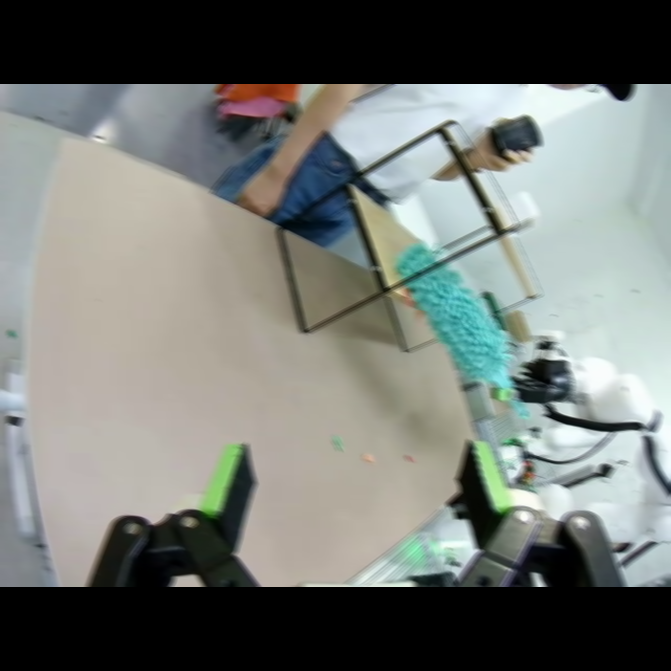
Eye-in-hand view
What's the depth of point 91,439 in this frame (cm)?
27.9 centimetres

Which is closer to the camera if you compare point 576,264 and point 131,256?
point 131,256

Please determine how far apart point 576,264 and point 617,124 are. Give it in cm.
175.9 centimetres

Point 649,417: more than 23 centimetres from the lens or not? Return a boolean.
true

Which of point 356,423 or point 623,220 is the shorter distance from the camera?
point 356,423

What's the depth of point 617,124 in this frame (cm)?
222.7 centimetres

